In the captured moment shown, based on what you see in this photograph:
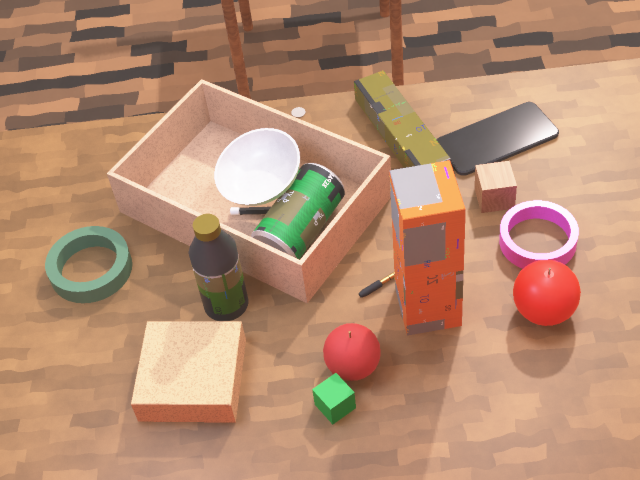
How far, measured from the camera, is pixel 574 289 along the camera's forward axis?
3.998 feet

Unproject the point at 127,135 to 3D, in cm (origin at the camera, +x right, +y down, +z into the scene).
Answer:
(-27.1, -14.7, 152.1)

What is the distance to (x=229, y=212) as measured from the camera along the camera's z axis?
4.622ft

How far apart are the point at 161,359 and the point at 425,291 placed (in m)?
0.309

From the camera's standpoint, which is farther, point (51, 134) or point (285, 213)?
point (51, 134)

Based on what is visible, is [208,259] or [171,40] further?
[171,40]

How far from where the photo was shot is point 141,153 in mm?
1409

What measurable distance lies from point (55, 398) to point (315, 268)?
1.112 ft

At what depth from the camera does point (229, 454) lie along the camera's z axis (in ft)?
3.894

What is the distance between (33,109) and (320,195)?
172.1cm

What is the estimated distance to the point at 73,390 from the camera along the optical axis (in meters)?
1.257

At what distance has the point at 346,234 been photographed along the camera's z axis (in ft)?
4.360

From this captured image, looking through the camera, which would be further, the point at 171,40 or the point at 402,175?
the point at 171,40

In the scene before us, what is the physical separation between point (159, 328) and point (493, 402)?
0.392 metres

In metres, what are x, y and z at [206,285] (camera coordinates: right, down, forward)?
(-0.131, 0.053, 1.249)

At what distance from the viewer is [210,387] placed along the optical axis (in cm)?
119.8

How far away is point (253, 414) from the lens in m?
1.217

